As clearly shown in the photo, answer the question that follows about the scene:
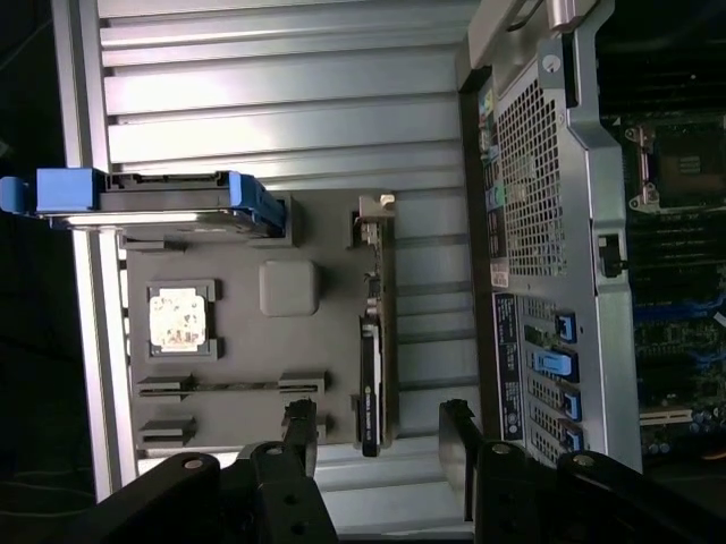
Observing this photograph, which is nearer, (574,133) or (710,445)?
(574,133)

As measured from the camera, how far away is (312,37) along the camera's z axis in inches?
14.41

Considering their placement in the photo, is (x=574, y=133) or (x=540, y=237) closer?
(x=574, y=133)

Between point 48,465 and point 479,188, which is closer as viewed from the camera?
point 479,188

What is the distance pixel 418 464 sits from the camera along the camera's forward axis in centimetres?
37.6

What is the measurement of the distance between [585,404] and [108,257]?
0.36 meters

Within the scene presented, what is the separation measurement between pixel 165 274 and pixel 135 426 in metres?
0.13

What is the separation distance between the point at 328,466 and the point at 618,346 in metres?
0.26

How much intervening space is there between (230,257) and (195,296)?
0.137 ft

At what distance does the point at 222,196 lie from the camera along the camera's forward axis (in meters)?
0.21

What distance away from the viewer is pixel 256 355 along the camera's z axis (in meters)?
0.37

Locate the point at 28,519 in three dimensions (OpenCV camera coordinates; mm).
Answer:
(-913, 665, 1213)

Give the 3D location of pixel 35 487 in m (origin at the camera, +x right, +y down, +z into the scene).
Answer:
(-0.892, 0.576, 1.207)

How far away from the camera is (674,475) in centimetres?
33.5

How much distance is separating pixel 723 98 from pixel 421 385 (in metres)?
0.34

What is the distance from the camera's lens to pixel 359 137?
0.37m

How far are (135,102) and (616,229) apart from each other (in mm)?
368

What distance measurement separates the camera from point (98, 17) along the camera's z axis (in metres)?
0.37

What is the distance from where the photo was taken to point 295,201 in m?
0.35

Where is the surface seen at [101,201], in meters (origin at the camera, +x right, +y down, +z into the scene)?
(-0.126, -0.037, 0.214)

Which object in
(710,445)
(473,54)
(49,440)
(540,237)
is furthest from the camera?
(49,440)

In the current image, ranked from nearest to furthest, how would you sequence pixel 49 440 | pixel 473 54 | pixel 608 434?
pixel 608 434, pixel 473 54, pixel 49 440

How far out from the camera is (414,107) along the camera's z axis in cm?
36.8
